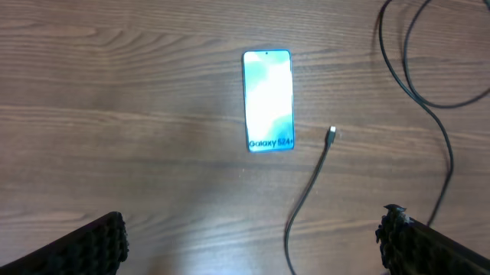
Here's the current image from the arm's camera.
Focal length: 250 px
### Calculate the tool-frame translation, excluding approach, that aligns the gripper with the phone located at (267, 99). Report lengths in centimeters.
Right 3.4 cm, down 4.5 cm

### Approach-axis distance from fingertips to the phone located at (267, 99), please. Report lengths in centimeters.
30.4 cm

